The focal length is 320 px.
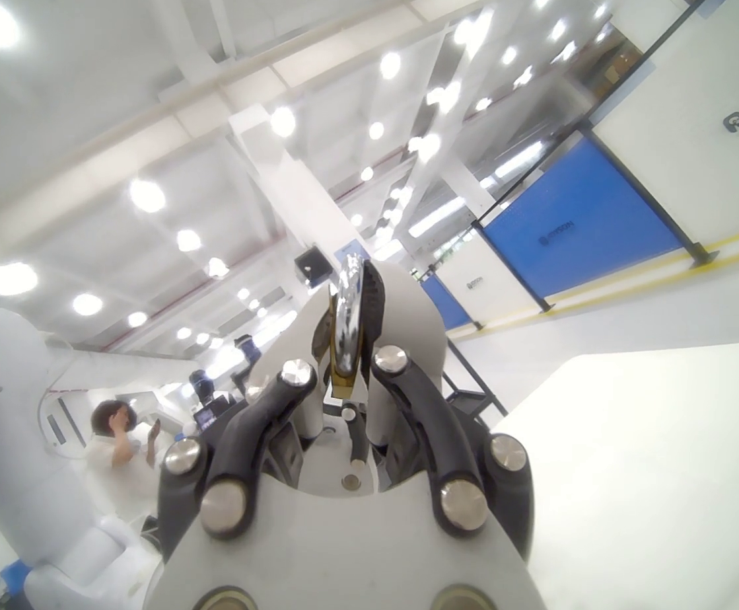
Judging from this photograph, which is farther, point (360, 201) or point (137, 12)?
point (360, 201)

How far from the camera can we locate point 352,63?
8.310ft

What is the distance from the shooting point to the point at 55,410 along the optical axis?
368.1cm

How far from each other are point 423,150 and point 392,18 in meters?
2.06

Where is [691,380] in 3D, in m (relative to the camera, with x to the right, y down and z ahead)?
(0.396, 0.093, 0.380)

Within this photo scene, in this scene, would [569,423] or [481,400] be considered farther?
[481,400]

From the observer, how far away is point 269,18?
2.34 meters

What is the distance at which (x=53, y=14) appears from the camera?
1.50 metres

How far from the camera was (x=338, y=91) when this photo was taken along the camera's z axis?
9.912ft

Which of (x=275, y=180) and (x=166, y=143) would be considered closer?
(x=166, y=143)

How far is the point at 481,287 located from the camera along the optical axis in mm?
3673

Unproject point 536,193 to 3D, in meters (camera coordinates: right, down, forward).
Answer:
(1.300, -0.859, 2.431)

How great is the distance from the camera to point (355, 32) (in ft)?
8.30

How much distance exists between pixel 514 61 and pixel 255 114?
12.136 feet

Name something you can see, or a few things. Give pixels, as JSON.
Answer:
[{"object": "lock", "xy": [346, 341]}]

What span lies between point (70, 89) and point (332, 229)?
2110 mm

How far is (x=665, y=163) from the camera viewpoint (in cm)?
166.1

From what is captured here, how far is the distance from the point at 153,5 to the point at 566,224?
3.24 m
